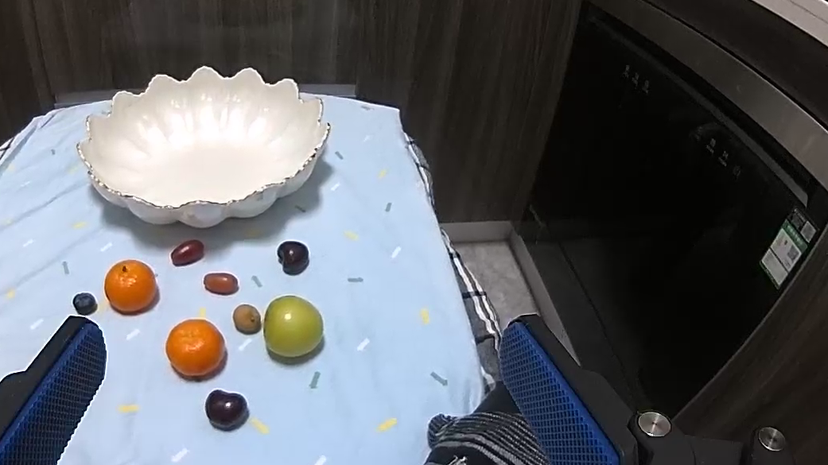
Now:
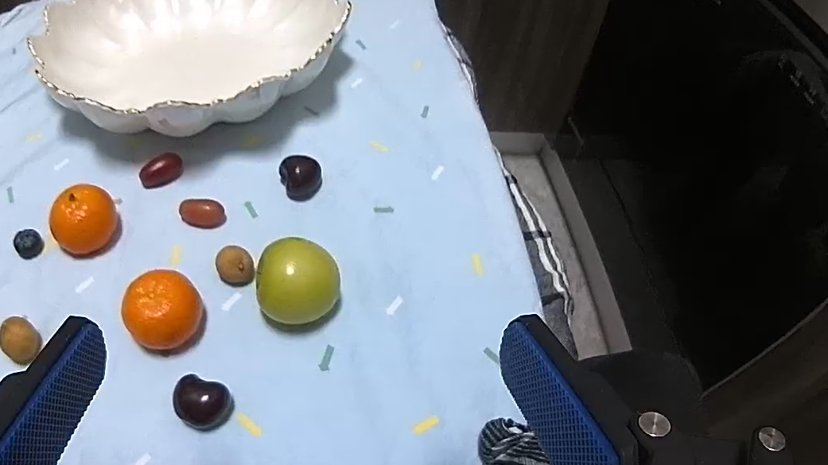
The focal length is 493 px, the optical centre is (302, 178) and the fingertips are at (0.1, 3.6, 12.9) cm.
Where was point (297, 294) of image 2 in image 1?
[293, 333]
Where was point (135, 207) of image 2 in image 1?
[169, 279]
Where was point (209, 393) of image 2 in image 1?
[231, 401]
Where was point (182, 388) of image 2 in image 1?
[211, 399]
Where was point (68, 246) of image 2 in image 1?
[119, 305]
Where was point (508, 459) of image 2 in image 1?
[446, 437]
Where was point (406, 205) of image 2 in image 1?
[372, 276]
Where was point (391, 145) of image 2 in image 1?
[361, 234]
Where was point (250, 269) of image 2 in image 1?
[258, 321]
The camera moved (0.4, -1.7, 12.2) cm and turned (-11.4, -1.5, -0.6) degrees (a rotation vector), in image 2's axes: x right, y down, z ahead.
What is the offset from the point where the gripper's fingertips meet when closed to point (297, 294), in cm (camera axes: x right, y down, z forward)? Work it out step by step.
Match in image 1: (293, 333)
Lens distortion: too large to triangulate
Depth ≈ 25.4 cm
Right of the camera = (x − centre x) × depth ÷ focal length = (297 − 302) × 25.4 ÷ 493 = -0.3 cm
Down from the camera = (y − centre y) × depth ÷ focal length = (294 − 178) × 25.4 ÷ 493 = 6.0 cm
Offset = (right, down, depth) − fingertips = (-0.3, 6.0, 25.4) − (0.1, 3.6, 12.9) = (-0.4, 2.4, 12.5) cm
Would the fingertips close on that exact spot? no
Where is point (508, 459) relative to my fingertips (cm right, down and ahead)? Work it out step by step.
Match in image 1: (446, 437)
Lens distortion: large, but it mostly cancels out here
With the camera's turn undone = (446, 437) rotated by (11.4, 1.5, 0.6) degrees = (446, 325)
Parallax in y = 325 − 459 = -134 px
Pixels from centre = 325 − 178 = 147 px
Depth = (focal length × move down − pixels from centre × move ahead) ÷ parallax = (493 × (-1.7) − 147 × 12.2) ÷ (-134) = (-838.1 − 1793.4) ÷ (-134) = -2631.5 ÷ (-134) = 19.6 cm
Right of the camera ≈ 10.1 cm
Down from the camera ≈ 13.7 cm
Offset = (right, down, depth) − fingertips = (10.1, 13.7, 19.6) − (0.1, 3.6, 12.9) = (10.0, 10.1, 6.7) cm
Would the fingertips close on that exact spot? no
